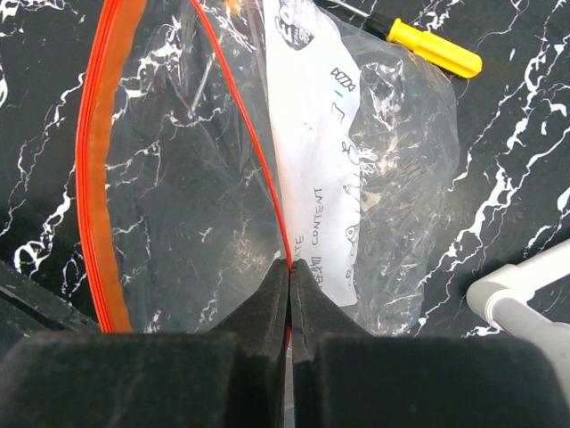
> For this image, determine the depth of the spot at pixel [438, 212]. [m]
0.341
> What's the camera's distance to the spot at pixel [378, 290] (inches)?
13.5
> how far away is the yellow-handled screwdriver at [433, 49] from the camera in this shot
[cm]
31.3
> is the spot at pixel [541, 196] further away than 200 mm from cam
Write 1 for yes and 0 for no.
1
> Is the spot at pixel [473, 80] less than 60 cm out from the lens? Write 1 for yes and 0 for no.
1
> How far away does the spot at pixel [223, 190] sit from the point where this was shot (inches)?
12.9
